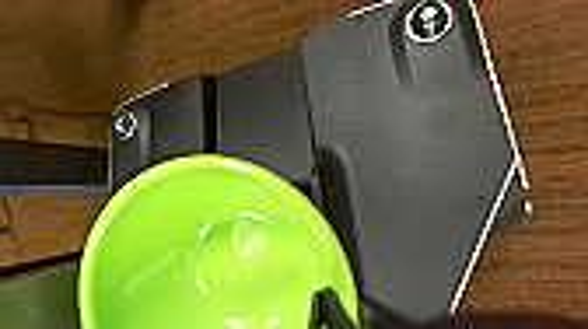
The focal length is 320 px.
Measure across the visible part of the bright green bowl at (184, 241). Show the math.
Physical size ~ 11.4 cm
Edge pixels: (89, 241), (337, 241)
Apparent size = 337 - 89 = 248 px
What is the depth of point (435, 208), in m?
0.366
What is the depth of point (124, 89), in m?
0.965
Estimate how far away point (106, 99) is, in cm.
98.6
